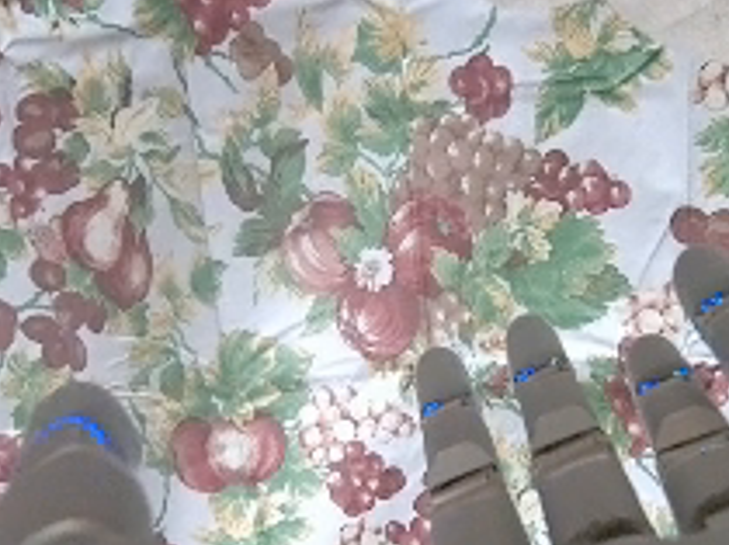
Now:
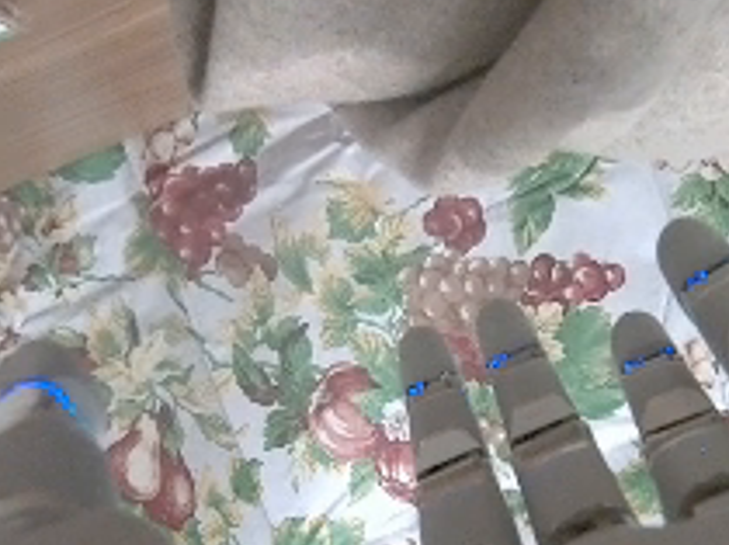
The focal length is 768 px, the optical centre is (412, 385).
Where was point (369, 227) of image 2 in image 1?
[396, 62]
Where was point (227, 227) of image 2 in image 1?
[250, 13]
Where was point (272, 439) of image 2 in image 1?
[243, 246]
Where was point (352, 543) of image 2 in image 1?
[295, 373]
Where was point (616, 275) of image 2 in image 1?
[620, 195]
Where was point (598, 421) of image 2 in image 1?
[563, 331]
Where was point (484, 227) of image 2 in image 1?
[509, 103]
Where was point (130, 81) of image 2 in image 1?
out of view
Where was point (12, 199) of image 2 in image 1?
out of view
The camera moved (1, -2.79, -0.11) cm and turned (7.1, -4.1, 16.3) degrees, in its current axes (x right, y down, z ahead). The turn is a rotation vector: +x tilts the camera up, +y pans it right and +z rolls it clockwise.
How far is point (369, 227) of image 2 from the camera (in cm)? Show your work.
In image 1: (396, 62)
Lens distortion: small, but non-square pixels can throw off triangulation
Depth by eye ≈ 56.2 cm
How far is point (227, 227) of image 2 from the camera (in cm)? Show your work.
In image 1: (250, 13)
Lens distortion: small, but non-square pixels can throw off triangulation
Depth by eye ≈ 57.2 cm
